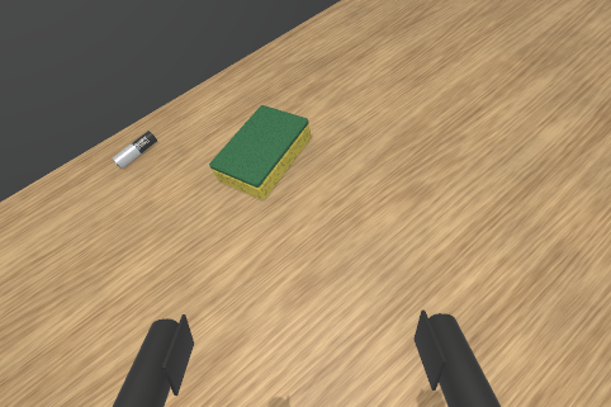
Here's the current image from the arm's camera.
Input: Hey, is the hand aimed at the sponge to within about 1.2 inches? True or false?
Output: False.
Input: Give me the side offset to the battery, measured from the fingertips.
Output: That's 7.2 inches left.
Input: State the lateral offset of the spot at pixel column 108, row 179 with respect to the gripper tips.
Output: My estimate is 8.3 inches left.
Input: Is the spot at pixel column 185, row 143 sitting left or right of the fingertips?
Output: That's left.
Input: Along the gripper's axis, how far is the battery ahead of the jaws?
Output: The battery: 10.8 inches.
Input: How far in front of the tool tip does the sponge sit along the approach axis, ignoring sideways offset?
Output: About 8.8 inches.
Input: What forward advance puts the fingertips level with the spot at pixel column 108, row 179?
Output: About 10.1 inches, forward only.
